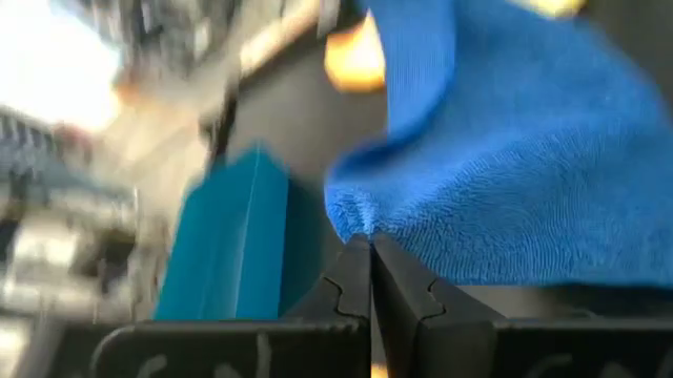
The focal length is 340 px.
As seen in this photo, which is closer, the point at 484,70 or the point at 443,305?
the point at 443,305

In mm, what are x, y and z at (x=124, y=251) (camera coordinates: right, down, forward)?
(-1797, 493, 2829)

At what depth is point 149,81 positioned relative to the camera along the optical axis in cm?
487.6

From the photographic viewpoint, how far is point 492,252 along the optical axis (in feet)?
0.434

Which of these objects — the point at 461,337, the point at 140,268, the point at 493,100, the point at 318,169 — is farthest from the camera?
the point at 140,268

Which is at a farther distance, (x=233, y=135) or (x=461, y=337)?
(x=233, y=135)

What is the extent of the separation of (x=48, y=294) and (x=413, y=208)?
11.016 ft

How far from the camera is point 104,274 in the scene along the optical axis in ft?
9.002

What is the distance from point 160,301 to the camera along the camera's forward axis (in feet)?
1.583

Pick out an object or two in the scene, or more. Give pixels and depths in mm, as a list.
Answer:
- blue towel [355, 218]: 119 mm

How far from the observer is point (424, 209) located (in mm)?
120

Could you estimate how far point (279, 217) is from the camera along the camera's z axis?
478 mm

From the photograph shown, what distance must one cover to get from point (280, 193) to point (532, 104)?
378 mm

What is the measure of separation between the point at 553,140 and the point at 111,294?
331.4 centimetres

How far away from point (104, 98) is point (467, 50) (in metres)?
5.530

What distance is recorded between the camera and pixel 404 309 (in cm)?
6.9

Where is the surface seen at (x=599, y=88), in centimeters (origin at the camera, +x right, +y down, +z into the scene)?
(13.7, -5.5, 17.6)

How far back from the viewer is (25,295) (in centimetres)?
235.6
